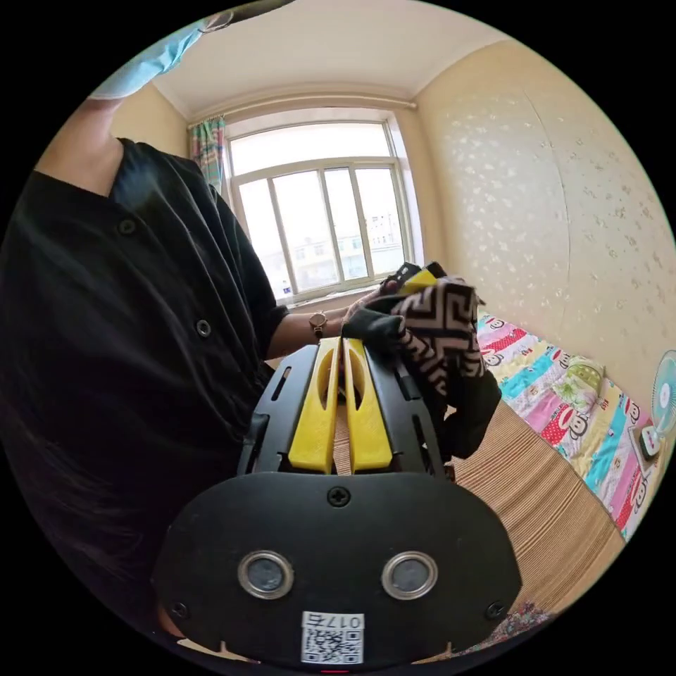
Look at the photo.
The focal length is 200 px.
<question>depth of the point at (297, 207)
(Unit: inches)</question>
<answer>68.9 in.</answer>
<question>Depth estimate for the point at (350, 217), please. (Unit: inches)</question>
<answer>Approximately 75.5 in.</answer>
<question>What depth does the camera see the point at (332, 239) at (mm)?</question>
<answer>Close to 1944 mm.</answer>
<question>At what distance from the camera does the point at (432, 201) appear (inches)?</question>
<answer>Approximately 69.2 in.</answer>
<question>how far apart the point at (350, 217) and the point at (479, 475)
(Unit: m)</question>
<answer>About 2.373 m.</answer>
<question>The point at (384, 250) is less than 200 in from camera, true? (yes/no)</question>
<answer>yes</answer>
